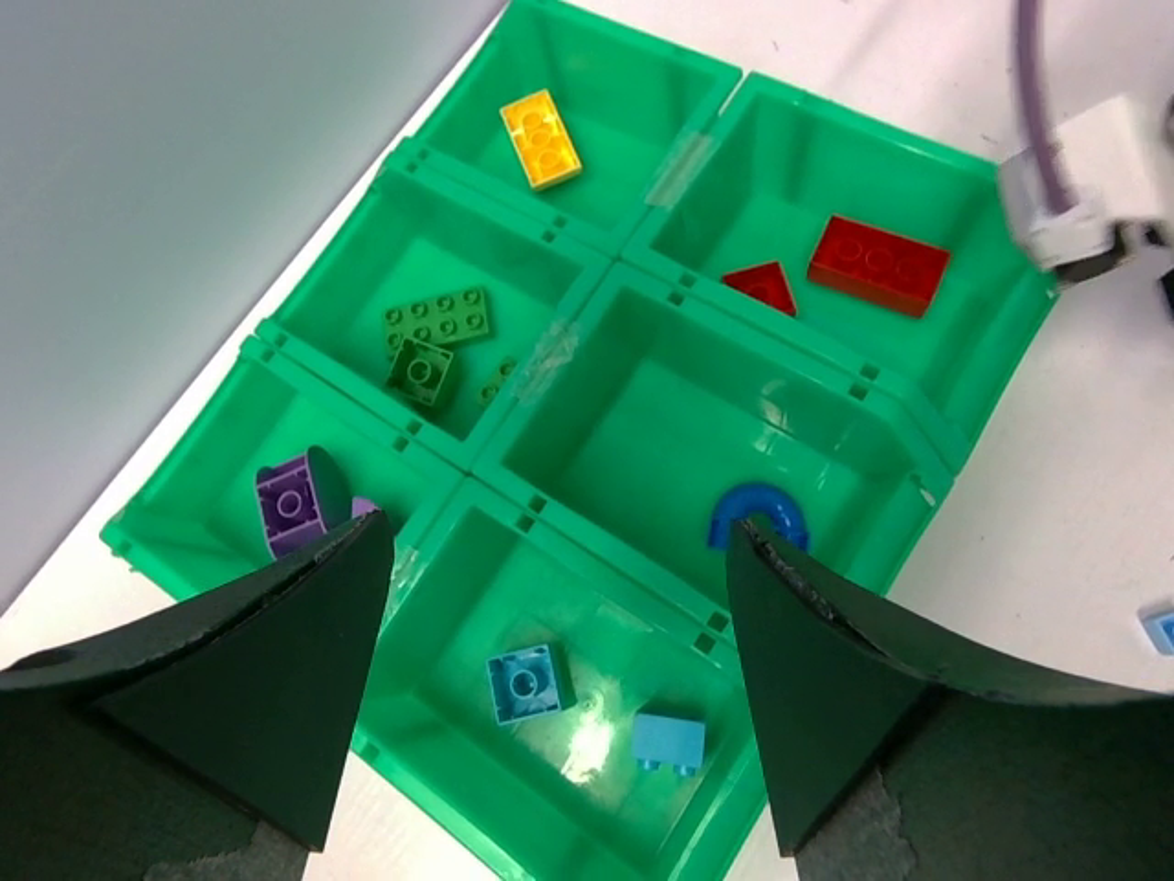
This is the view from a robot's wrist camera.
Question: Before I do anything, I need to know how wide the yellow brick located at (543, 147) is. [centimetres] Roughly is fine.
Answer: Somewhere near 3 cm.

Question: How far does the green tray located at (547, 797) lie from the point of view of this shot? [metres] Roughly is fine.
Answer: Depth: 0.34 m.

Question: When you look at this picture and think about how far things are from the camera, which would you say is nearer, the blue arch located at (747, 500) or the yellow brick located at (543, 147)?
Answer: The nearer one is the blue arch.

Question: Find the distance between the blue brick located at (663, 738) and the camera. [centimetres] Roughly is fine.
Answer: Depth: 31 cm.

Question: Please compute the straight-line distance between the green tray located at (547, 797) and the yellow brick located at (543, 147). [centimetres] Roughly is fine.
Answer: Estimated: 36 cm.

